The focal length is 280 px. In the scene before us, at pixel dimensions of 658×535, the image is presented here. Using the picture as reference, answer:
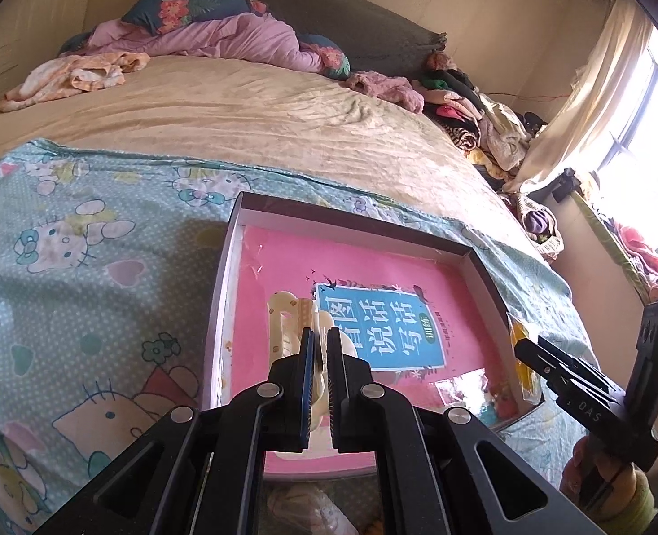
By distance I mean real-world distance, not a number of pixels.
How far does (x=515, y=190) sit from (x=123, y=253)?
187.4cm

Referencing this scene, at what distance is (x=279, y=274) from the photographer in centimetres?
23.9

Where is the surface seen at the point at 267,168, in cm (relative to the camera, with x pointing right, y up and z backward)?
(-8.0, 13.1, -34.4)

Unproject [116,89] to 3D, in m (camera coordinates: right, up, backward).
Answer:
(-0.529, 0.454, -0.427)

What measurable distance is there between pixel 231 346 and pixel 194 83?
28.63 inches

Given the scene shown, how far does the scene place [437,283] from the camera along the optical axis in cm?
31.5

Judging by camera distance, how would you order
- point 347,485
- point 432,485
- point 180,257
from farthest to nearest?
point 180,257, point 347,485, point 432,485

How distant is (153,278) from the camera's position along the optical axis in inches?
7.08

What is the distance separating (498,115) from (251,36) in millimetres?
1553

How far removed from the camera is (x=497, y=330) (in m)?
0.28

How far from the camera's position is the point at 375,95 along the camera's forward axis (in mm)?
1139

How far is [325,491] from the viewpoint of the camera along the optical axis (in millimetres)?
133

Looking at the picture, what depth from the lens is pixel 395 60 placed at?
57.25 inches

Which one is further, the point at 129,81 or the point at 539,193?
the point at 539,193

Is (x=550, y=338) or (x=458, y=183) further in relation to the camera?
(x=458, y=183)

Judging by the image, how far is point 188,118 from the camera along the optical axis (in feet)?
1.26

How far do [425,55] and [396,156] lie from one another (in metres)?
1.57

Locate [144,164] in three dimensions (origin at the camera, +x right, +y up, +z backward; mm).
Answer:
(-225, 128, -267)

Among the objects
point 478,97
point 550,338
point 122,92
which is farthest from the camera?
point 478,97

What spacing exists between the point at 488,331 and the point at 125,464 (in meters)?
0.35

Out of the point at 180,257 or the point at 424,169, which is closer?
the point at 180,257

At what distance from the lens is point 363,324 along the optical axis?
230 millimetres

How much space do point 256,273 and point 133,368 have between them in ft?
0.42
